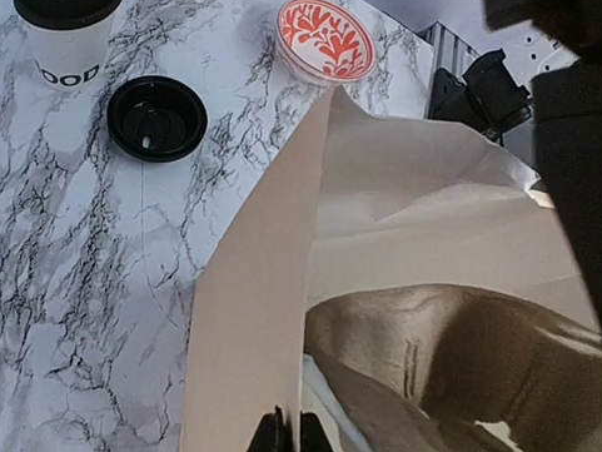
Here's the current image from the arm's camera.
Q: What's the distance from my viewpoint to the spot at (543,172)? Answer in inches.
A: Looks like 3 in.
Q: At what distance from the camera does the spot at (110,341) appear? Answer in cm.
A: It's roughly 30 cm from the lens.
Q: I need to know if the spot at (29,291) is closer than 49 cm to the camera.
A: yes
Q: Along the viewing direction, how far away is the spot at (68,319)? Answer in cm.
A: Estimated at 29 cm.
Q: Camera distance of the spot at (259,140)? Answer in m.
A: It's roughly 0.40 m from the lens.
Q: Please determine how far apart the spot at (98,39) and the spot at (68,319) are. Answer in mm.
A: That's roughly 221 mm.
